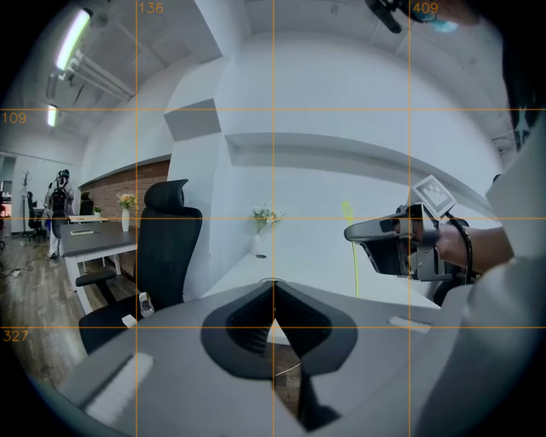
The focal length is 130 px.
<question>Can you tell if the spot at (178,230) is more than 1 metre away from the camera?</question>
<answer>no</answer>
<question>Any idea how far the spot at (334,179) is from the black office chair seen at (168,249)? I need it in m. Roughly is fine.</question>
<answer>1.00</answer>
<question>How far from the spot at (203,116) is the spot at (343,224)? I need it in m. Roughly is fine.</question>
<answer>1.09</answer>
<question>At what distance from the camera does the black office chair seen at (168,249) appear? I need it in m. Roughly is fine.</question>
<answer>0.49</answer>
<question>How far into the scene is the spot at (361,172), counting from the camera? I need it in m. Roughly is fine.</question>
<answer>0.75</answer>
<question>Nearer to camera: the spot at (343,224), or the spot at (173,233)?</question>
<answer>spot at (173,233)</answer>
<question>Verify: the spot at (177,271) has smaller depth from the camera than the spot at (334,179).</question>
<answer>yes</answer>
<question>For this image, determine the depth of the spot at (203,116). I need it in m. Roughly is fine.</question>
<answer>0.58</answer>
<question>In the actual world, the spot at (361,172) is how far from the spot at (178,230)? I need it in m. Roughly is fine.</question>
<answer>1.11</answer>
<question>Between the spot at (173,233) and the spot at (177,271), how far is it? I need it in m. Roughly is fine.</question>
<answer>0.17</answer>
